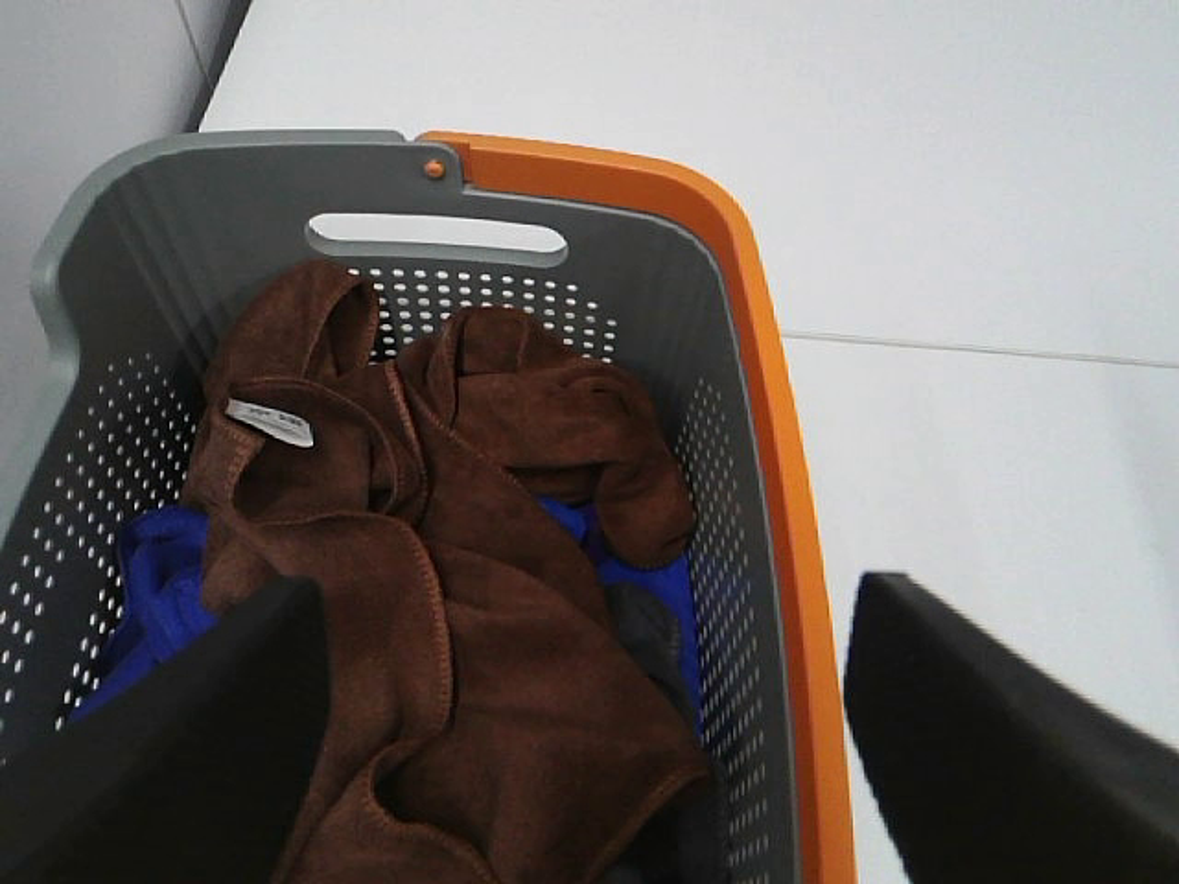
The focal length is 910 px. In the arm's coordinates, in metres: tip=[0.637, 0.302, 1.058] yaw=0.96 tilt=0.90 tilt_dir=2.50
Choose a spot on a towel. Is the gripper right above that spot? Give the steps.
Towel: at (461, 608)
Spot straight below the gripper: (539, 826)
Gap right in the image ~ -0.033 m
Gap up in the image ~ 0.077 m
Image right, in the arm's axes = (cos(yaw), sin(yaw)) = (cos(0.96), sin(0.96)) = (0.574, 0.819)
Image up, in the arm's axes = (-sin(yaw), cos(yaw)) = (-0.819, 0.574)
Move = gap right * image right + gap up * image up = -0.033 * (0.574, 0.819) + 0.077 * (-0.819, 0.574) = (-0.082, 0.017) m
Goal = tip + move = (0.637, 0.302) + (-0.082, 0.017) = (0.555, 0.319) m
Distance to move = sqrt((-0.082)**2 + 0.017**2) = 0.084 m
Lined up (within 0.02 m)? 0.084 >= 0.02, so no
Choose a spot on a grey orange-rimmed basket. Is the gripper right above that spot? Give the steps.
Grey orange-rimmed basket: at (767, 461)
Spot straight below the gripper: (539, 826)
Gap right in the image ~ 0.072 m
Gap up in the image ~ 0.107 m
Image right, in the arm's axes = (cos(yaw), sin(yaw)) = (cos(0.96), sin(0.96)) = (0.574, 0.819)
Image up, in the arm's axes = (-sin(yaw), cos(yaw)) = (-0.819, 0.574)
Move = gap right * image right + gap up * image up = 0.072 * (0.574, 0.819) + 0.107 * (-0.819, 0.574) = (-0.046, 0.120) m
Goal = tip + move = (0.637, 0.302) + (-0.046, 0.120) = (0.591, 0.422) m
Distance to move = sqrt((-0.046)**2 + 0.120**2) = 0.129 m
Lined up (within 0.02 m)? 0.129 >= 0.02, so no
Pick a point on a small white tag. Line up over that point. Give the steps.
Small white tag: at (271, 422)
Spot straight below the gripper: (539, 826)
Gap right in the image ~ -0.111 m
Gap up in the image ~ 0.141 m
Image right, in the arm's axes = (cos(yaw), sin(yaw)) = (cos(0.96), sin(0.96)) = (0.574, 0.819)
Image up, in the arm's axes = (-sin(yaw), cos(yaw)) = (-0.819, 0.574)
Move = gap right * image right + gap up * image up = -0.111 * (0.574, 0.819) + 0.141 * (-0.819, 0.574) = (-0.179, -0.010) m
Goal = tip + move = (0.637, 0.302) + (-0.179, -0.010) = (0.458, 0.292) m
Distance to move = sqrt((-0.179)**2 + (-0.010)**2) = 0.179 m
Lined up before the move (within 0.02 m)? 0.179 >= 0.02, so no
